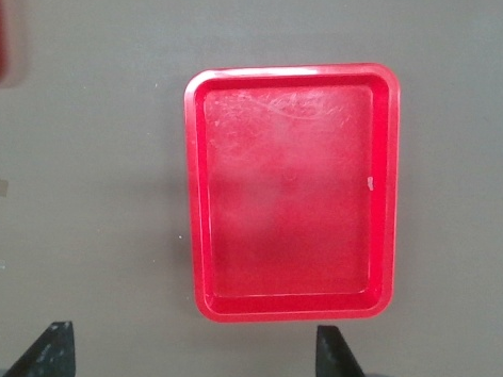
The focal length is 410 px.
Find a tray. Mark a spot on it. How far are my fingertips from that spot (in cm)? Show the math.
Where the fingertips would meet: pixel (199, 333), depth: about 16.4 cm
Tray: pixel (293, 192), depth: about 55.3 cm
Forward = object depth - fingertip depth = 55.3 - 16.4 = 38.9 cm
Right of the fingertips: about 10.1 cm
Down from the fingertips: about -4.8 cm
Total distance = sqrt(forward^2 + right^2 + down^2) = sqrt(38.9^2 + 10.1^2 + (-4.8)^2) = 40.5 cm
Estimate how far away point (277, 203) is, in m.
0.56
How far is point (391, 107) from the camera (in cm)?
50.4
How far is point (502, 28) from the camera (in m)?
0.51
